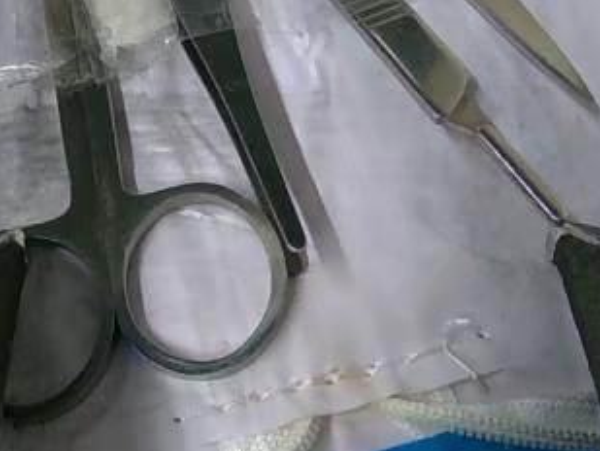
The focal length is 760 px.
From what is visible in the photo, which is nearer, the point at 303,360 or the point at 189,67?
the point at 303,360

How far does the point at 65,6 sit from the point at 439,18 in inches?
2.25

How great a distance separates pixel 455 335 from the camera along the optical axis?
0.091 meters

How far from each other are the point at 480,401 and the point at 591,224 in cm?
2.8

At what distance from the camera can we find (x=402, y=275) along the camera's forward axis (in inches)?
3.71

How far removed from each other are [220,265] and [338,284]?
1.5 cm

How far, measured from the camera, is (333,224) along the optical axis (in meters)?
0.097

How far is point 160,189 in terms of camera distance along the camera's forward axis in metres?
0.099

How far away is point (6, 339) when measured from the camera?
85 millimetres

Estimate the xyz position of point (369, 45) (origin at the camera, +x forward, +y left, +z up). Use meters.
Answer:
(0.114, -0.010, 0.027)

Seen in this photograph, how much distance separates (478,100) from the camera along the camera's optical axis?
4.30 inches

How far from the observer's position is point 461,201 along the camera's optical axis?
0.100 metres

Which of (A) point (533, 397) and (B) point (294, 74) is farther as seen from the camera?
(B) point (294, 74)

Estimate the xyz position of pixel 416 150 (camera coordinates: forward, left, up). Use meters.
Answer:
(0.104, -0.015, 0.010)

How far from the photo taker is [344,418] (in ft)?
0.284

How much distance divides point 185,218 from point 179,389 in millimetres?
22

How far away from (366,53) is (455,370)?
0.049 m

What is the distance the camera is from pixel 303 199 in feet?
0.325

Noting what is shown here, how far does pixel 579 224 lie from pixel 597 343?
15 millimetres

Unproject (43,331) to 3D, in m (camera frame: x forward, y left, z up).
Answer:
(0.091, 0.032, -0.013)

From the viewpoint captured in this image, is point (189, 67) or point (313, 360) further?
point (189, 67)
